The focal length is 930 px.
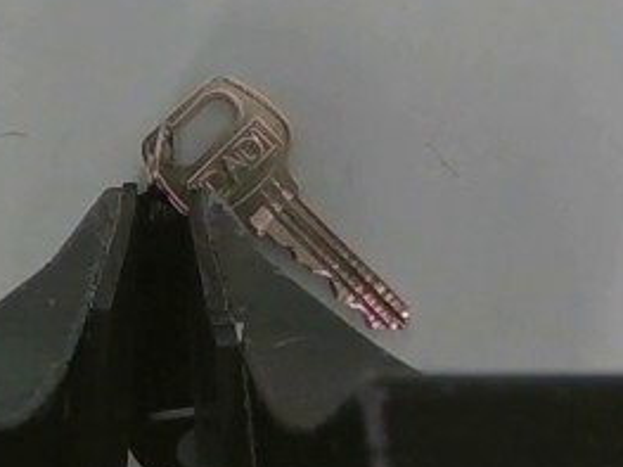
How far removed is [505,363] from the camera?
165mm

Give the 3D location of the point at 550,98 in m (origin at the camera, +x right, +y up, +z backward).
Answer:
(0.042, 0.024, -0.169)

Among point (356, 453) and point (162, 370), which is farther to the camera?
point (162, 370)

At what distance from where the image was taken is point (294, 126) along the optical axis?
0.541 feet

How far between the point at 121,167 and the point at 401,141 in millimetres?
49

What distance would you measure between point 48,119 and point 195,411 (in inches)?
2.29

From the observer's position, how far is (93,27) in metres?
0.16

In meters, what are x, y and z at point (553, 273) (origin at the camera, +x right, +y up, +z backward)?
(0.040, -0.006, -0.167)

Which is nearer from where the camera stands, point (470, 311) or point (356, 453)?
point (356, 453)

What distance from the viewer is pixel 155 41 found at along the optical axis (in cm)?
16.4

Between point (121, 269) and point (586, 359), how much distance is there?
0.09 metres

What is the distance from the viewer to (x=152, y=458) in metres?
0.15

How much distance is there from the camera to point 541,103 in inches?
6.66

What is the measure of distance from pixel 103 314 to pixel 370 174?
7.9cm

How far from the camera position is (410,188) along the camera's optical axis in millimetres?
166

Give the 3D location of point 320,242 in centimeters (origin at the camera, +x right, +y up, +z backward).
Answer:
(0.1, -0.1, -16.3)

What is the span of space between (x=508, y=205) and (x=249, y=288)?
0.250ft

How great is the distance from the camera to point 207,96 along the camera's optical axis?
0.534 ft

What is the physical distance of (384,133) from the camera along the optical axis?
6.55 inches

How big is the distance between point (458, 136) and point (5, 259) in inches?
3.24

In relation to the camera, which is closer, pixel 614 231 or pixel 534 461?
pixel 534 461
